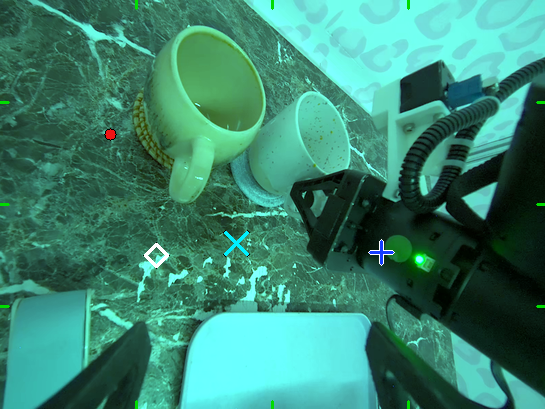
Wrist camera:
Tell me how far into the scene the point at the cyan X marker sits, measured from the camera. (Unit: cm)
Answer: Somewhere near 27 cm.
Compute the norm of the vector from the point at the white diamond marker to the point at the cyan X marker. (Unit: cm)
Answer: Around 9 cm, point to point.
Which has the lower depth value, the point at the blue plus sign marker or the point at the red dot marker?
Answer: The point at the blue plus sign marker is in front.
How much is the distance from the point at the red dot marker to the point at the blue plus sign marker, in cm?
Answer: About 25 cm, straight-line.
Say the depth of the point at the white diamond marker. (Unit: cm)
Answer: Maybe 21 cm.
